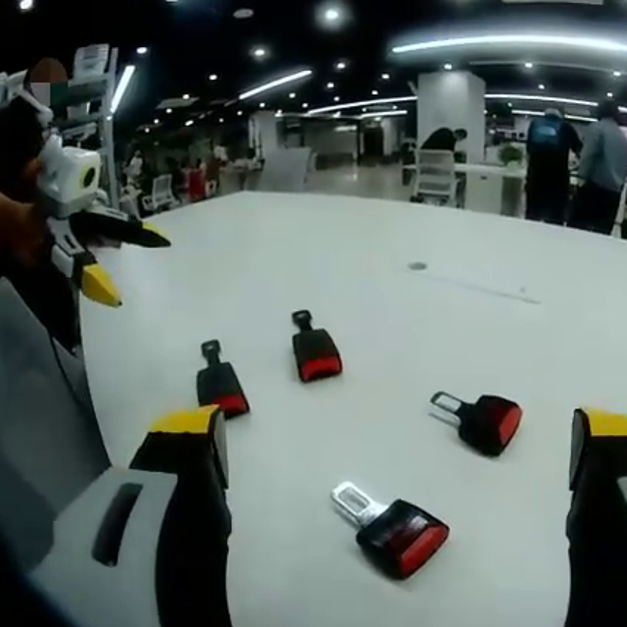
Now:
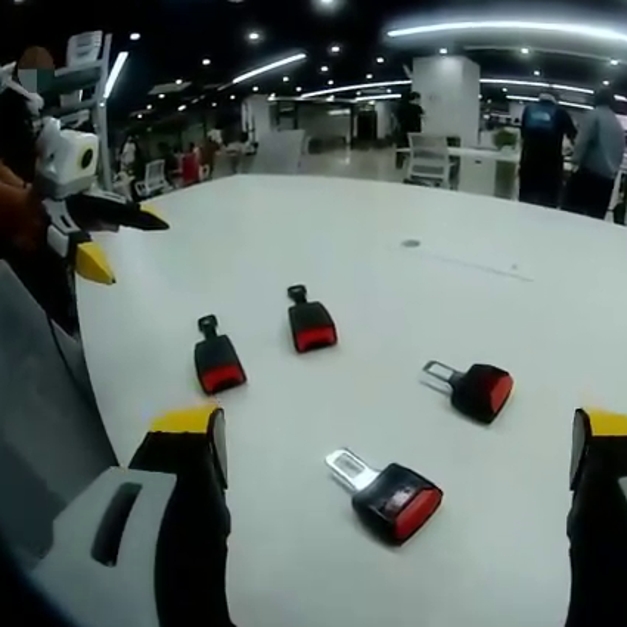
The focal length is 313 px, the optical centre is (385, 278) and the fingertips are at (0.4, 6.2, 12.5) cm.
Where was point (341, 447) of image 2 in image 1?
[346, 481]
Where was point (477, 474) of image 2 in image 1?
[484, 508]
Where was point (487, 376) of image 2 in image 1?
[496, 409]
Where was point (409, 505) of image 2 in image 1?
[414, 541]
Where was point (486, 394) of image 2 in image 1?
[494, 427]
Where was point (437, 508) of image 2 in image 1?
[443, 543]
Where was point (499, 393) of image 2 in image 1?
[507, 425]
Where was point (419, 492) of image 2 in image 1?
[425, 528]
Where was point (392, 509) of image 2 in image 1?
[397, 545]
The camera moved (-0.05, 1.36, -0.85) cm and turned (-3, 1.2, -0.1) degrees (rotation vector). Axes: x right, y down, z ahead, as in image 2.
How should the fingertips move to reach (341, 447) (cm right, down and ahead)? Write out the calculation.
Match in image 1: (346, 481)
Lens distortion: too large to triangulate
Estimated depth ≈ 24.3 cm
Right of the camera ≈ -3.9 cm
Down from the camera ≈ 14.8 cm
Offset = (right, down, depth) − fingertips = (-3.9, 14.8, 24.3) − (0.4, 6.2, 12.5) = (-4.3, 8.6, 11.8) cm
Would closing now pinch that exact spot? no
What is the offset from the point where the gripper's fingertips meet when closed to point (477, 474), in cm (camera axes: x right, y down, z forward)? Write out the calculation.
Match in image 1: (484, 508)
Lens distortion: too large to triangulate
Estimated depth ≈ 21.5 cm
Right of the camera ≈ 7.6 cm
Down from the camera ≈ 16.3 cm
Offset = (right, down, depth) − fingertips = (7.6, 16.3, 21.5) − (0.4, 6.2, 12.5) = (7.2, 10.1, 9.0) cm
Would closing now pinch that exact spot? no
